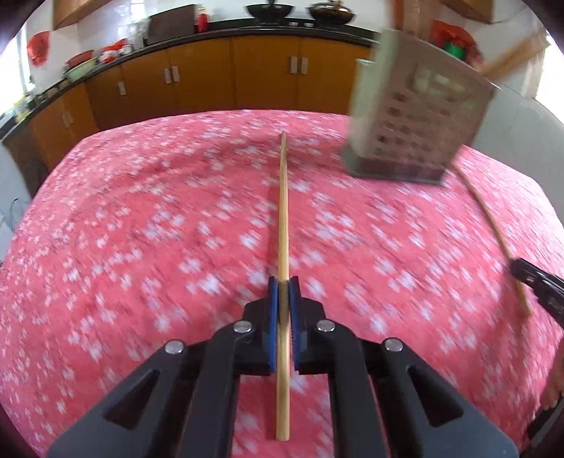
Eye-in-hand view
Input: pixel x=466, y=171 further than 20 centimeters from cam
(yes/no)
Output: Yes
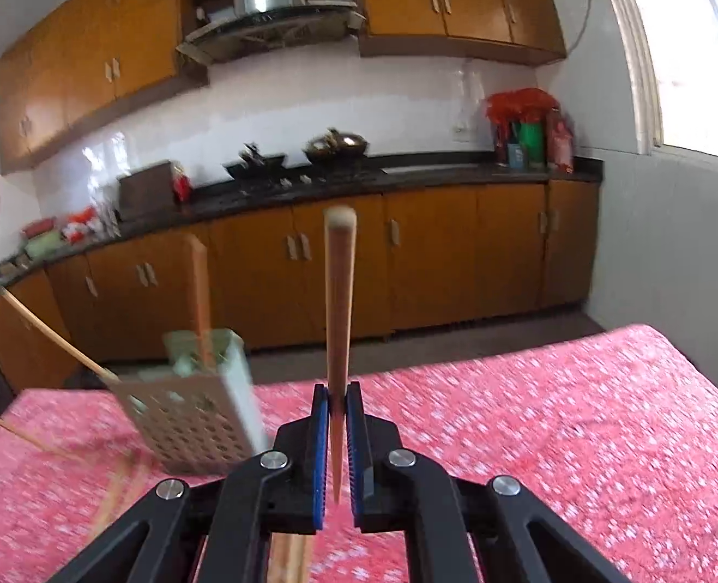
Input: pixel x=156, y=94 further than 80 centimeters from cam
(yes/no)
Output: Yes
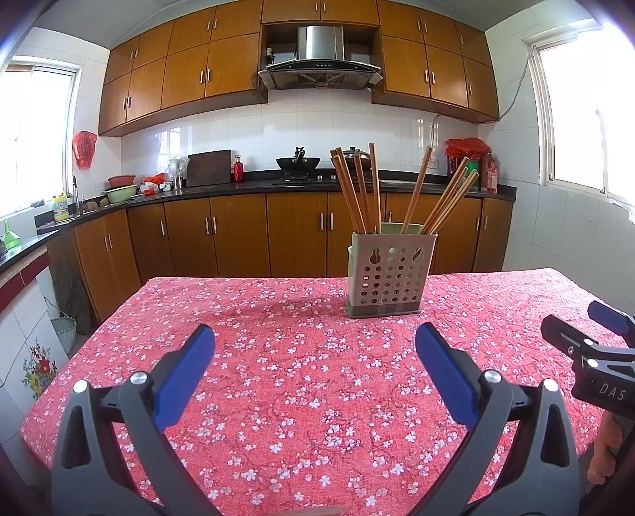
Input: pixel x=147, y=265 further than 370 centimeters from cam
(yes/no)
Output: No
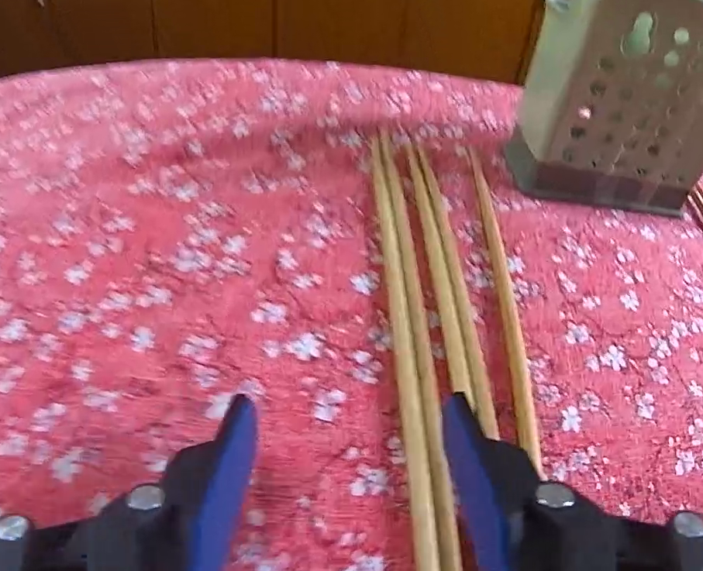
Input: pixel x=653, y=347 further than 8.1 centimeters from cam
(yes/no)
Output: Yes
